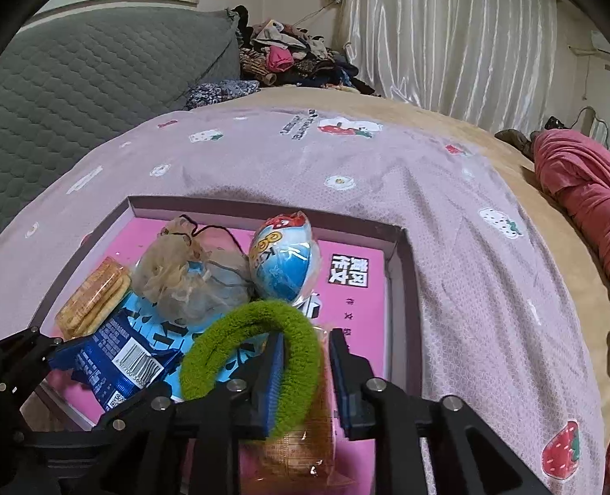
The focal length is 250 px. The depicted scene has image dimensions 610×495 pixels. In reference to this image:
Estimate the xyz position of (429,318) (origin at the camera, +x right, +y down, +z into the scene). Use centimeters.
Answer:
(9.5, 5.3, 17.1)

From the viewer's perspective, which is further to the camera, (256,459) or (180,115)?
(180,115)

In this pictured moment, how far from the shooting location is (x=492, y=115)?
1728 mm

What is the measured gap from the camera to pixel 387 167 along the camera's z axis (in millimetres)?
346

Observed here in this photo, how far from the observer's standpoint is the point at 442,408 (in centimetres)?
5.7

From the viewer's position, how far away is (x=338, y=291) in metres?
0.191

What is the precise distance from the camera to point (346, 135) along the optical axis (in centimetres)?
46.8

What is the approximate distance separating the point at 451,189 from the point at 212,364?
36.7cm

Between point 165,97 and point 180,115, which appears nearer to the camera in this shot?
point 180,115

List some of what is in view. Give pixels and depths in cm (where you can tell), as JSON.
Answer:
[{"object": "fuzzy green hair ring", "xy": [249, 346]}, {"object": "box", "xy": [401, 296], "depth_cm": 17.8}, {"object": "purple strawberry-print sheet", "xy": [475, 272], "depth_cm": 20.8}, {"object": "grey headboard", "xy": [85, 87]}]

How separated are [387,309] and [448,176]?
0.295 m

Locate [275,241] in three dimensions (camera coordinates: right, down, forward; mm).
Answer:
(-18, -4, 158)

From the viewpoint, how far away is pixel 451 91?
1.697 m

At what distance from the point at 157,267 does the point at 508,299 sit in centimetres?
30.2

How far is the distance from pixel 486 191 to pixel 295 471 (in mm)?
460

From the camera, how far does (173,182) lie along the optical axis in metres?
0.306

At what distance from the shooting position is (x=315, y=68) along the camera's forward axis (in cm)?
133.5

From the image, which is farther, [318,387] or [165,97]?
[165,97]
